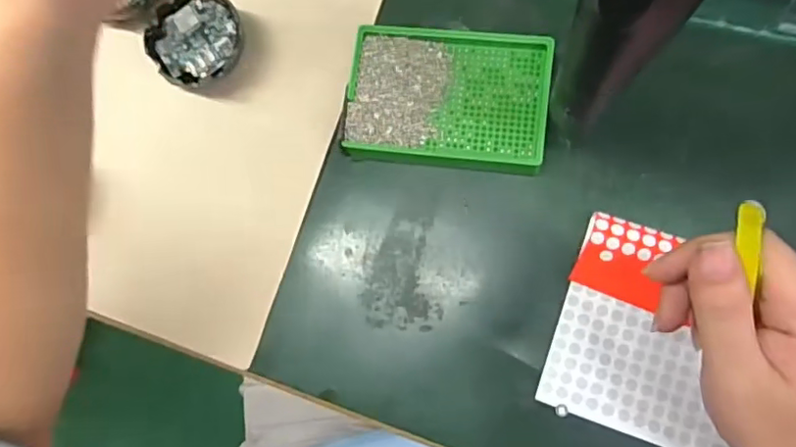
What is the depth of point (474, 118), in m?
0.397
